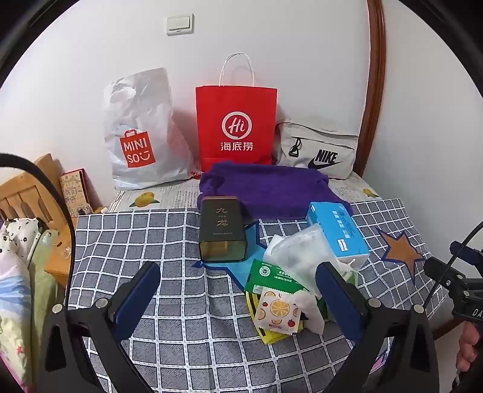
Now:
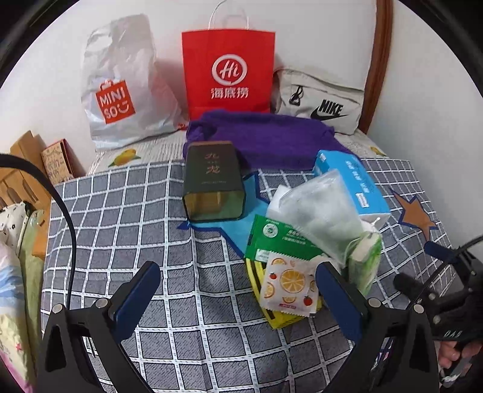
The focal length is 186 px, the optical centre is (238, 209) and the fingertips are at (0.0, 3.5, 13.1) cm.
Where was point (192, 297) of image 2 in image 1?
[204, 318]
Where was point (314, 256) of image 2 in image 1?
[297, 290]
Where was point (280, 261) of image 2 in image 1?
[271, 293]
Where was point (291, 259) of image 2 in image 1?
[280, 292]
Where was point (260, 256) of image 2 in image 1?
[256, 289]
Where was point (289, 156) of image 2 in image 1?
[286, 207]
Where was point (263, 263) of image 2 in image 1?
[258, 295]
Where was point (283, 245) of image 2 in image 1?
[274, 282]
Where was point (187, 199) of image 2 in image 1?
[201, 245]
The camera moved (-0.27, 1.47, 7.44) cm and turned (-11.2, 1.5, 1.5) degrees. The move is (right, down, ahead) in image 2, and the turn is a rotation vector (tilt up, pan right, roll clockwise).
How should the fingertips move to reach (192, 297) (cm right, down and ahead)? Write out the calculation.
In image 1: (204, 318)
Lens distortion: too large to triangulate
Depth by eye: about 18.5 cm
Right of the camera: about -5.1 cm
Down from the camera: about 9.7 cm
From the fingertips = (right, down, depth) - fingertips = (-5.1, 9.7, 18.5) - (0.0, 3.5, 13.1) = (-5.1, 6.2, 5.4) cm
Between the fingers? no
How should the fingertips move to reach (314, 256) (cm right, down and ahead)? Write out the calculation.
In image 1: (297, 290)
Lens distortion: large, but it has little effect on this depth
Corrected for the turn = (297, 290) rotated by (11.2, -1.5, -1.5) degrees = (290, 248)
Shift in x = 290 - 314 = -24 px
Pixels from centre = 290 - 238 = 52 px
Depth = (focal length * move right - pixels from centre * move ahead) / shift = (186 * (-0.27) - 52 * 7.44) / (-24) = (-50.22 - 386.88) / (-24) = -437.1 / (-24) = 18.2 cm
Right of the camera: about 8.1 cm
Down from the camera: about 4.9 cm
From the fingertips = (right, down, depth) - fingertips = (8.1, 4.9, 18.2) - (0.0, 3.5, 13.1) = (8.1, 1.4, 5.1) cm
Between the fingers? no
